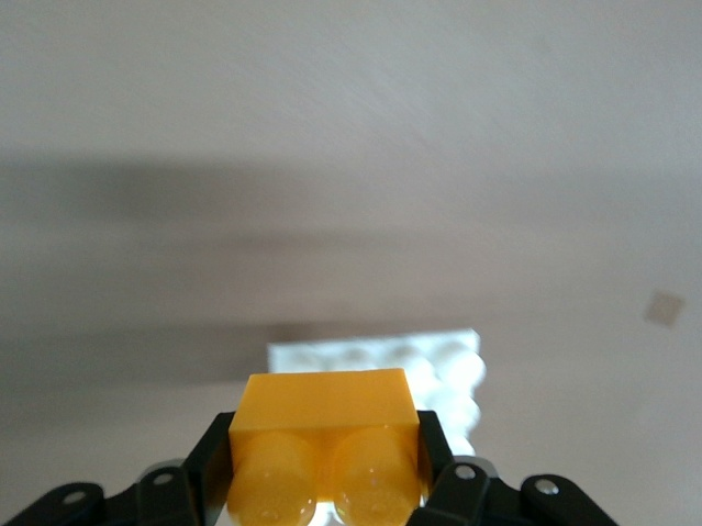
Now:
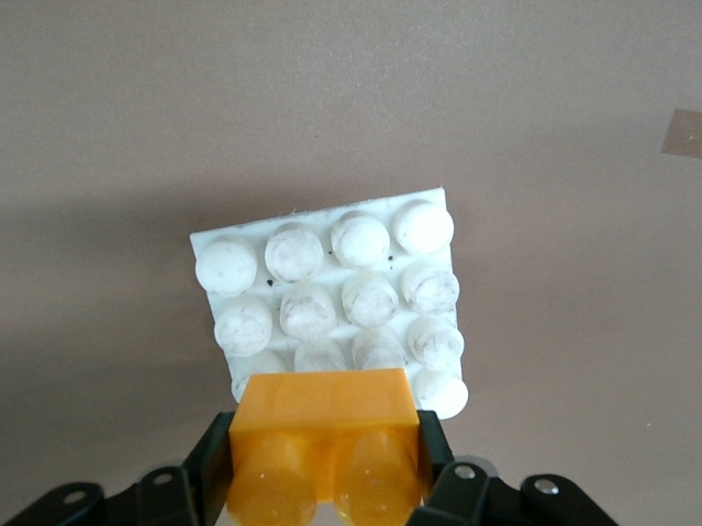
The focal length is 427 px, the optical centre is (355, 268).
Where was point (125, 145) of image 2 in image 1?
[233, 272]
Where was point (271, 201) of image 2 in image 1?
[340, 326]
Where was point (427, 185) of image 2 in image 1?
[463, 326]
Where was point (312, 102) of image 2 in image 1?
[388, 257]
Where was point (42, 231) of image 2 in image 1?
[148, 330]
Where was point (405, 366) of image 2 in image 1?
hidden
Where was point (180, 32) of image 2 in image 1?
[297, 195]
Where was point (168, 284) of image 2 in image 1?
[241, 381]
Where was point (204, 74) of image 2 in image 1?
[309, 228]
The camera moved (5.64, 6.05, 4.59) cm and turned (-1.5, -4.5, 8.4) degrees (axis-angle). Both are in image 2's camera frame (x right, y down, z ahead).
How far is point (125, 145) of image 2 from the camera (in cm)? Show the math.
Match in image 1: (233, 272)
Lens distortion: small
With the camera's turn undone = (233, 272) rotated by (1.5, 4.5, -8.4) degrees = (270, 276)
Parallax in x = 270 - 125 = 145 px
Pixels from centre = 270 - 355 = -85 px
Depth = (focal length * move right - pixels from centre * move ahead) / parallax = (427 * 5.64 - (-85) * 4.59) / 145 = (2408.28 - (-390.15)) / 145 = 2798.43 / 145 = 19.3 cm
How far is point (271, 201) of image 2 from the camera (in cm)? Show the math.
Match in image 1: (340, 326)
Lens distortion: small
With the camera's turn undone = (340, 326) rotated by (1.5, 4.5, -8.4) degrees = (381, 314)
Parallax in y = 314 - 201 = 113 px
Pixels from centre = 314 - 268 = 46 px
Depth = (focal length * move down - pixels from centre * move ahead) / parallax = (427 * 6.05 - 46 * 4.59) / 113 = (2583.35 - 211.14) / 113 = 2372.21 / 113 = 21.0 cm
